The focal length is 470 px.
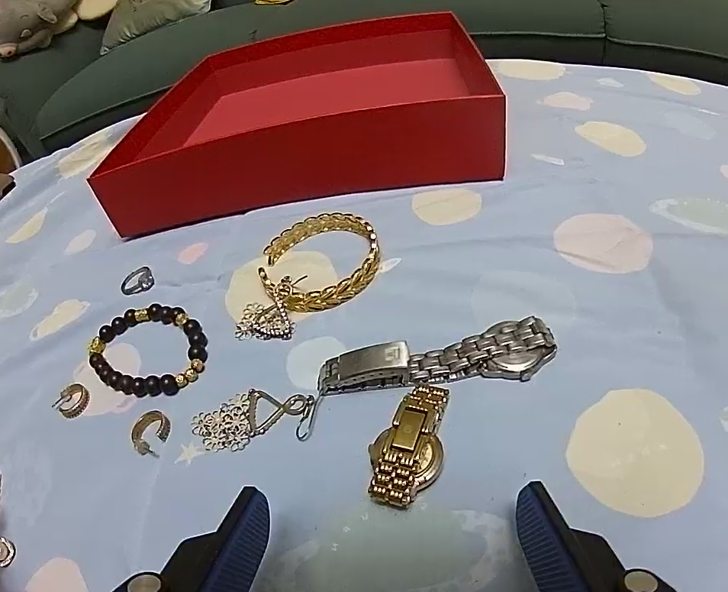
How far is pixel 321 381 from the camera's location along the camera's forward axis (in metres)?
0.17

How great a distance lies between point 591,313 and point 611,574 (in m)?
0.12

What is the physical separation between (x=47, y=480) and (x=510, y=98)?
0.37 metres

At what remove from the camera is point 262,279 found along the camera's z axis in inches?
8.15

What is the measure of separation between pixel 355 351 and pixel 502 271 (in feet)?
0.24

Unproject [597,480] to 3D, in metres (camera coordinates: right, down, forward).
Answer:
(0.071, 0.054, 0.121)

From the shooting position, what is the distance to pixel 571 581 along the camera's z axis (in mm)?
68

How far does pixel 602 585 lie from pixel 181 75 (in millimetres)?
1111

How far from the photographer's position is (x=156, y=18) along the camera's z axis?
112.0 centimetres

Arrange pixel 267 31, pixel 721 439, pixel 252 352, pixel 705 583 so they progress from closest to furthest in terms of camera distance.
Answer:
pixel 705 583 < pixel 721 439 < pixel 252 352 < pixel 267 31

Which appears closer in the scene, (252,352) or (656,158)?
(252,352)

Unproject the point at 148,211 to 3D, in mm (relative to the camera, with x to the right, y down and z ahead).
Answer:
(-130, -55, 262)

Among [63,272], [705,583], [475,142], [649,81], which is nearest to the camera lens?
[705,583]

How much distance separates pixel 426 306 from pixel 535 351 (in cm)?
4.8

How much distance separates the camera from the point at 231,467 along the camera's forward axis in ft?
0.49

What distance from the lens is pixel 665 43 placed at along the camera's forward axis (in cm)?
68.2

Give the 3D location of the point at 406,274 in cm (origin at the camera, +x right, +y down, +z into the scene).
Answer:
(1.8, -0.9, 20.1)

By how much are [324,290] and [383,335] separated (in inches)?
1.29

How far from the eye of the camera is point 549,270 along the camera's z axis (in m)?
0.19

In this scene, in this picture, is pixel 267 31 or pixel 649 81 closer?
pixel 649 81

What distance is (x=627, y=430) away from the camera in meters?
0.13

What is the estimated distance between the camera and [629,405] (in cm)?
13.7

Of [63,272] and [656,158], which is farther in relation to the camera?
[63,272]
